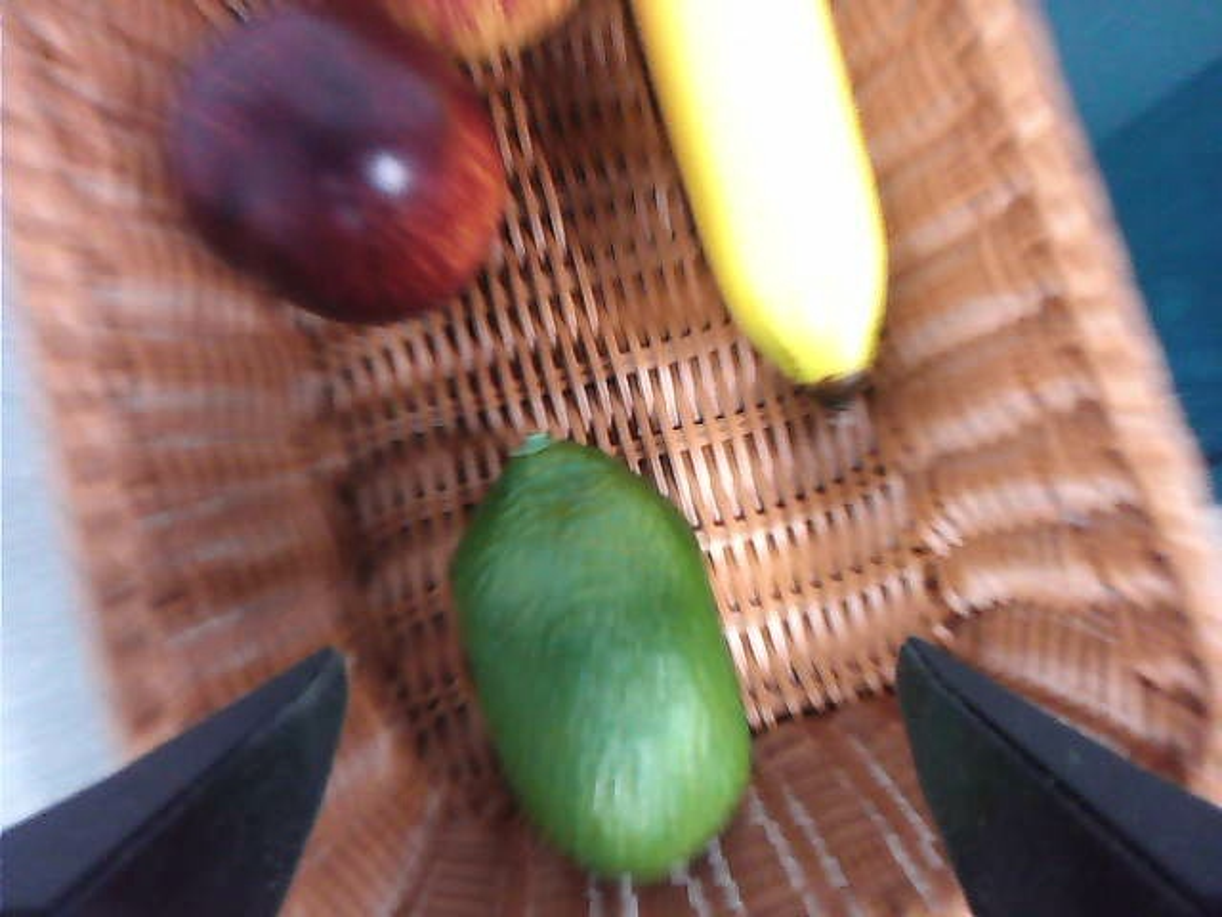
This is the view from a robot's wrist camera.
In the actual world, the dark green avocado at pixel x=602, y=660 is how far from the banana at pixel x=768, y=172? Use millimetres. 106 millimetres
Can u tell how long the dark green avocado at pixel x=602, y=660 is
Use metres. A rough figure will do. 0.09 metres
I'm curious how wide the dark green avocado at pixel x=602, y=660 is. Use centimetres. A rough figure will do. 5 centimetres
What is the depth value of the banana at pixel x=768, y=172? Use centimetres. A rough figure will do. 18 centimetres
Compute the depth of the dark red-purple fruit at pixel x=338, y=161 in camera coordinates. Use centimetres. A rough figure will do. 16 centimetres
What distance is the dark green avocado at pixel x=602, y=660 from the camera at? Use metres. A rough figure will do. 0.16 metres
